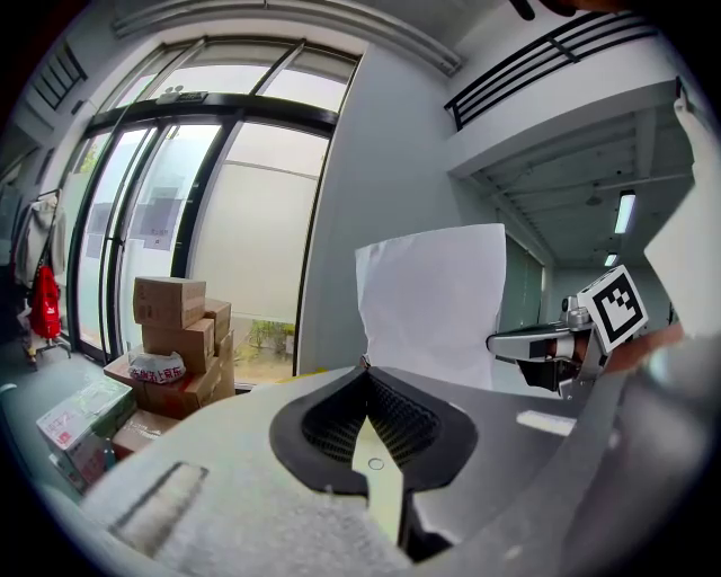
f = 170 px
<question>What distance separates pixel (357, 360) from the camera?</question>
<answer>The camera is separated from pixel (357, 360) by 1125 mm.</answer>
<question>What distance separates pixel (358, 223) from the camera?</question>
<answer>The camera is separated from pixel (358, 223) by 1130 mm.</answer>
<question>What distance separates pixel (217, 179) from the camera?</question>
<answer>The camera is separated from pixel (217, 179) by 995 mm.</answer>
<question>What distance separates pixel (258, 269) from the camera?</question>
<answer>The camera is separated from pixel (258, 269) by 1141 mm.</answer>
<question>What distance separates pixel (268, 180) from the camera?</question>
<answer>The camera is separated from pixel (268, 180) by 1153 mm.</answer>
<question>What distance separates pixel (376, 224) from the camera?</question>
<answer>The camera is separated from pixel (376, 224) by 1181 mm.</answer>
